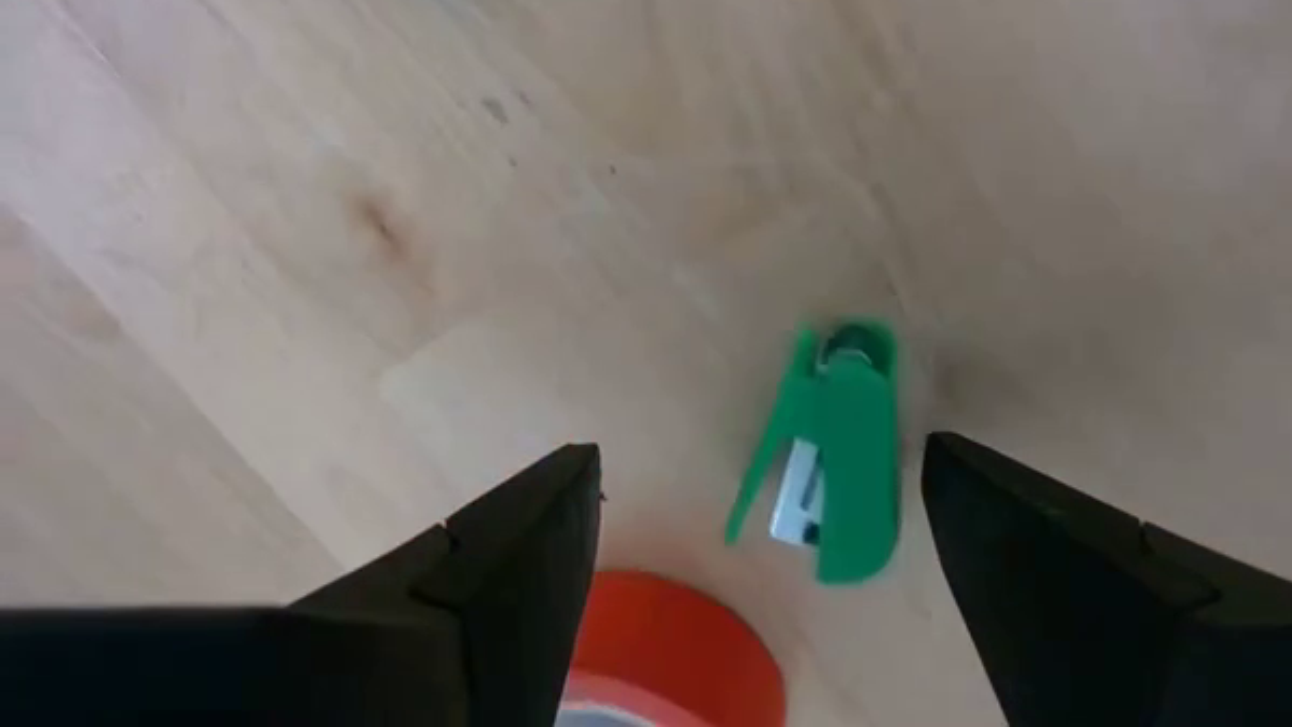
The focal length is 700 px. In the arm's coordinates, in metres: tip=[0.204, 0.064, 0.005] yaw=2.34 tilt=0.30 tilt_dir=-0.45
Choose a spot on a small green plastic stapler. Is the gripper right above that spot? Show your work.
Small green plastic stapler: pixel (840, 458)
Going straight down, the gripper lands at: (772, 421)
Offset right in the image: about 0.012 m
Offset up in the image: about 0.002 m
Image right, in the arm's axes = (cos(yaw), sin(yaw)) = (cos(2.34), sin(2.34)) = (-0.696, 0.718)
Image up, in the arm's axes = (-sin(yaw), cos(yaw)) = (-0.718, -0.696)
Move = offset right * image right + offset up * image up = 0.012 * (-0.696, 0.718) + 0.002 * (-0.718, -0.696) = (-0.010, 0.007) m
Goal = tip + move = (0.204, 0.064) + (-0.010, 0.007) = (0.194, 0.071) m
Length of the move = sqrt((-0.010)^2 + 0.007^2) = 0.012 m
Lined up (within 0.02 m)? 0.012 < 0.02, so yes
